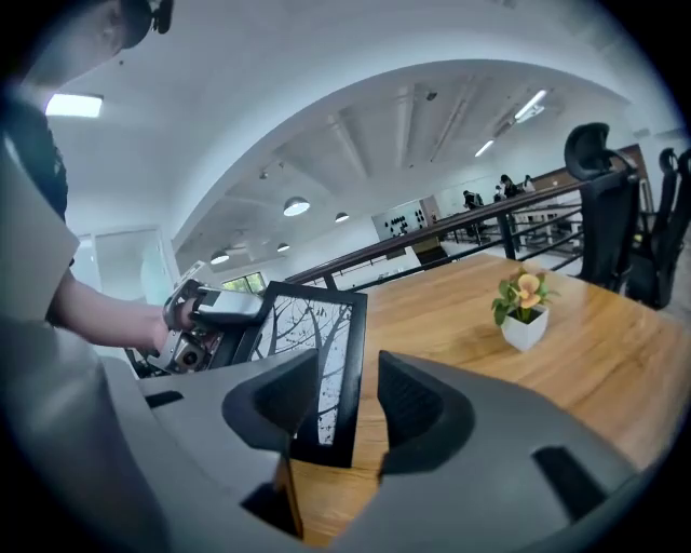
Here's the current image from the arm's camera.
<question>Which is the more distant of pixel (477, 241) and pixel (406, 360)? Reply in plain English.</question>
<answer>Given pixel (477, 241) and pixel (406, 360), the farther one from the lens is pixel (477, 241).</answer>
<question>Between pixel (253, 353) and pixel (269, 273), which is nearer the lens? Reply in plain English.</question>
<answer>Of pixel (269, 273) and pixel (253, 353), the camera is closer to pixel (253, 353).</answer>
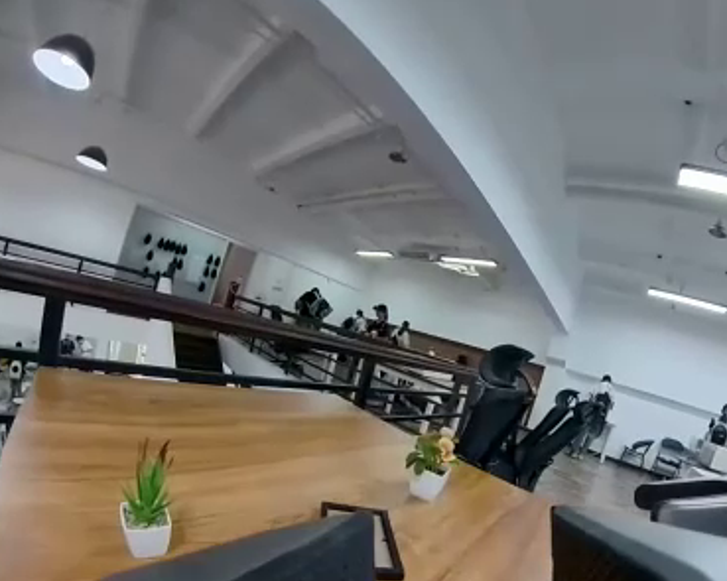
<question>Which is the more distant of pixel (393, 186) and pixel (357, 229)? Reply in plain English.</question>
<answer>Given pixel (393, 186) and pixel (357, 229), the farther one from the lens is pixel (357, 229).</answer>
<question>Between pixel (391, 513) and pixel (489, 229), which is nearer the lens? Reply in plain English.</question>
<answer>Of pixel (489, 229) and pixel (391, 513), the camera is closer to pixel (391, 513).</answer>
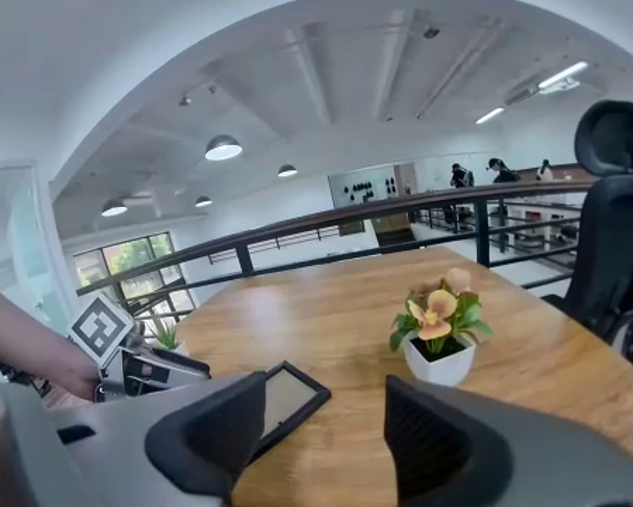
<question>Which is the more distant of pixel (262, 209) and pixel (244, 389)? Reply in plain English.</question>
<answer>Given pixel (262, 209) and pixel (244, 389), the farther one from the lens is pixel (262, 209).</answer>
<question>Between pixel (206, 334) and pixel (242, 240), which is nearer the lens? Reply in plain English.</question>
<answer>Of pixel (242, 240) and pixel (206, 334), the camera is closer to pixel (206, 334).</answer>
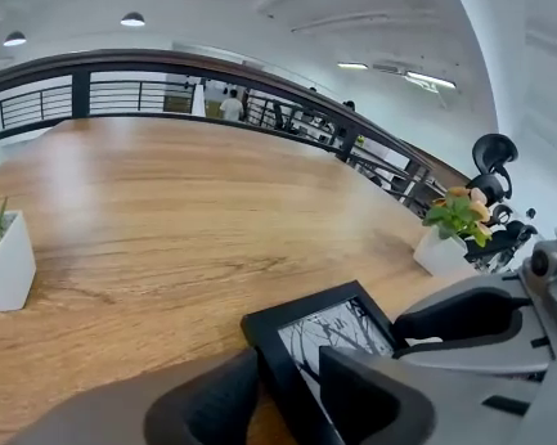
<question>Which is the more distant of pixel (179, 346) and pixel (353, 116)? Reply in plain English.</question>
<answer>Given pixel (179, 346) and pixel (353, 116), the farther one from the lens is pixel (353, 116).</answer>
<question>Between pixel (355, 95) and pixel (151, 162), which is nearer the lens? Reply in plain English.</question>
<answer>Of pixel (151, 162) and pixel (355, 95), the camera is closer to pixel (151, 162).</answer>
